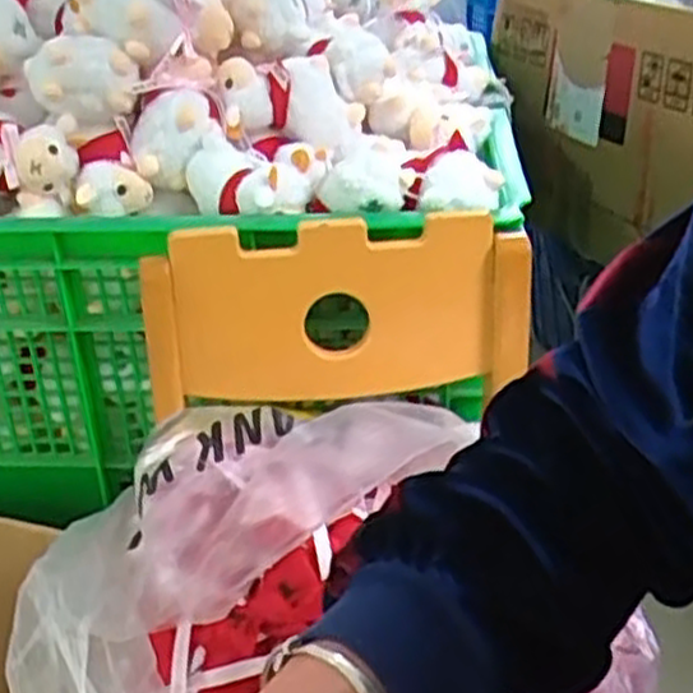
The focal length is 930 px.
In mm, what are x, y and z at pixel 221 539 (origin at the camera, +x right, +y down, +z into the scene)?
(-84, 130, 633)

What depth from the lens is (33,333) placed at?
0.777 metres

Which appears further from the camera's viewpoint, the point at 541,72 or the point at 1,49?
the point at 541,72

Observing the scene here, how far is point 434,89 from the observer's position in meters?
0.880

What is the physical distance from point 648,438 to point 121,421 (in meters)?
0.546

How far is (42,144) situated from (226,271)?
18.6cm

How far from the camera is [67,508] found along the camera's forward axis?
87.9 cm

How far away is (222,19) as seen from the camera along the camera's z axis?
805mm

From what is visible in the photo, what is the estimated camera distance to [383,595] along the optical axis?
341 mm

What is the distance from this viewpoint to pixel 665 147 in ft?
3.082

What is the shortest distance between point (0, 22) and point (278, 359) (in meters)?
0.372

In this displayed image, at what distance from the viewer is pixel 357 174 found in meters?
0.710

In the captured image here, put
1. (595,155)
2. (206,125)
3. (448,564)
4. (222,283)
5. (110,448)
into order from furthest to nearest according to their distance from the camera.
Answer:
1. (595,155)
2. (110,448)
3. (206,125)
4. (222,283)
5. (448,564)

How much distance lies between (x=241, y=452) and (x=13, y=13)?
1.383ft

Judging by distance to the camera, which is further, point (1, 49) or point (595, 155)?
point (595, 155)

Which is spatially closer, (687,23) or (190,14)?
(190,14)

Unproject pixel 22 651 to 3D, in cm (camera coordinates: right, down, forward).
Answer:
(-21.1, 19.8, 61.3)

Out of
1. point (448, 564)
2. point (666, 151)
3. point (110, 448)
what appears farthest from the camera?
point (666, 151)

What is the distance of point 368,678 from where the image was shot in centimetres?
31.2

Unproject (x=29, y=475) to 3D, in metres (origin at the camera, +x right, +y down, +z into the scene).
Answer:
(-0.290, 0.118, 0.857)

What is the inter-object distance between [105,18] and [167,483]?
36.8cm

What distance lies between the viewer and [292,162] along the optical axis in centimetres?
72.8

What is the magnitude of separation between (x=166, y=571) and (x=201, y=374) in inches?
5.78
